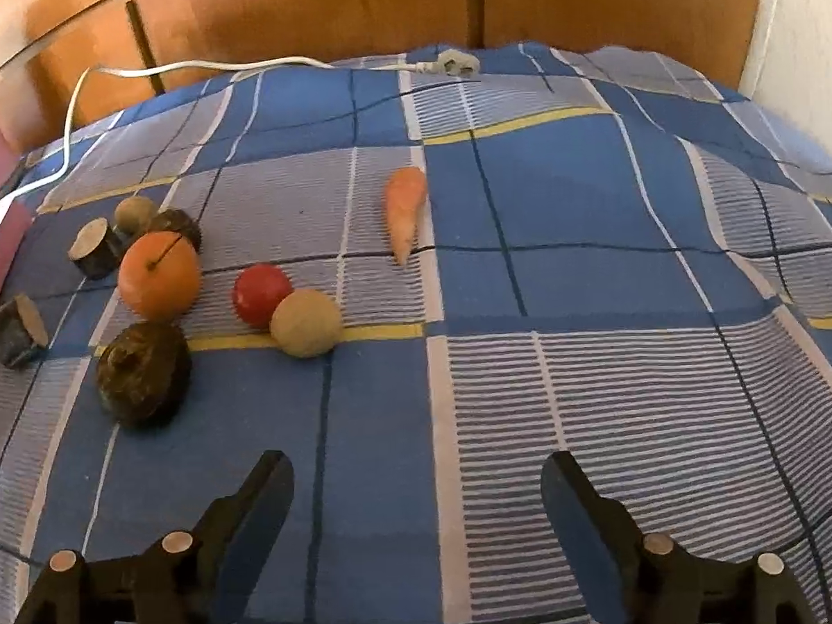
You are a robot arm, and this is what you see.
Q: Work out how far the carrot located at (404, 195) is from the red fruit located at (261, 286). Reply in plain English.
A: Roughly 8.5cm in a straight line.
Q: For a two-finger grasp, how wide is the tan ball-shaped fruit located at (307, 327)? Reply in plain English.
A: 2.7cm or so.
